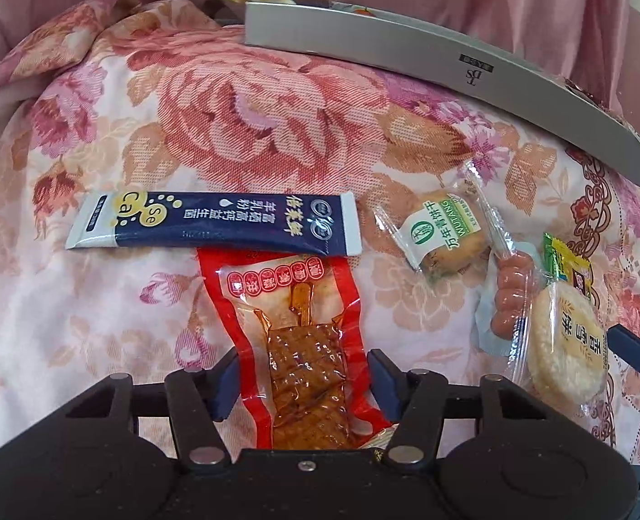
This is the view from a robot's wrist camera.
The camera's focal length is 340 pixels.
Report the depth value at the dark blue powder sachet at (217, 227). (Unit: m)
Roughly 0.173 m.
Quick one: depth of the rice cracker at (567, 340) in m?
It's about 0.143 m away.
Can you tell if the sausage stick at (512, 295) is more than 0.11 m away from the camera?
yep
